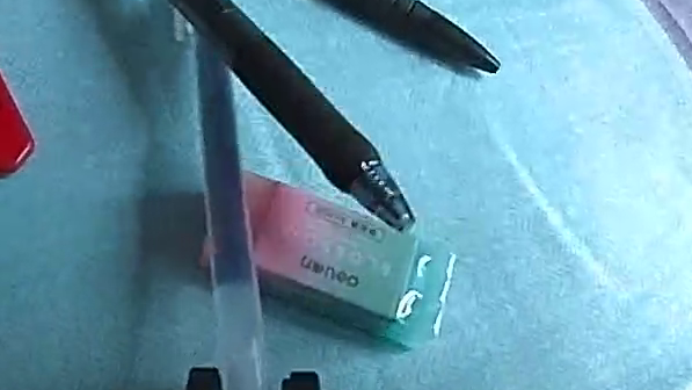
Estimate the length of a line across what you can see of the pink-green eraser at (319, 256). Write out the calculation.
True span ≈ 4.0 cm
Edges: (249, 232), (445, 301)
Span in the image = √((445 - 249)² + (301 - 232)²) = 208 px
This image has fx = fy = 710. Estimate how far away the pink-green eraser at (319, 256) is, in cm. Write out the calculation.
Distance = focal length · true span / span in the image = 710 · 4.0 / 208 = 13.7 cm
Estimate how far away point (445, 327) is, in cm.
14.2
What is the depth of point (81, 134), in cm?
14.6
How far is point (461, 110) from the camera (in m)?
0.169
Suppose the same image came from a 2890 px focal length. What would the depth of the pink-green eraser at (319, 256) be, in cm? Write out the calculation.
Distance = focal length · true span / span in the image = 2890 · 4.0 / 208 = 55.6 cm
